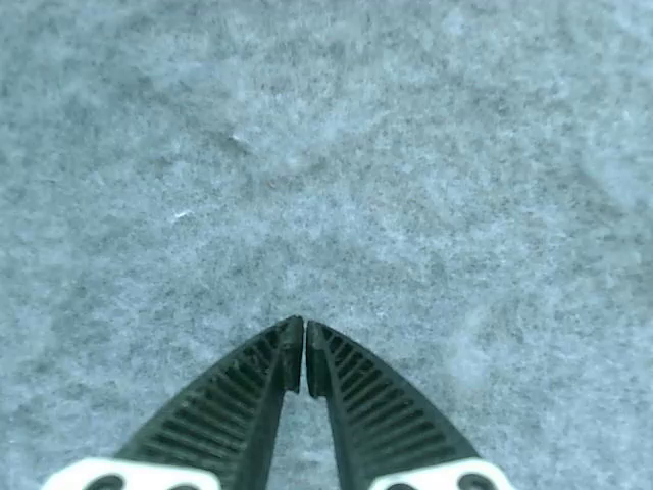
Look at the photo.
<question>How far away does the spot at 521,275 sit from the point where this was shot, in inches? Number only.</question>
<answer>5.4</answer>
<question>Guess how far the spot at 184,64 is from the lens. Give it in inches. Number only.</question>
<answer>5.8</answer>
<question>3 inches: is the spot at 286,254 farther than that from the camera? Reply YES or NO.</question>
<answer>YES</answer>
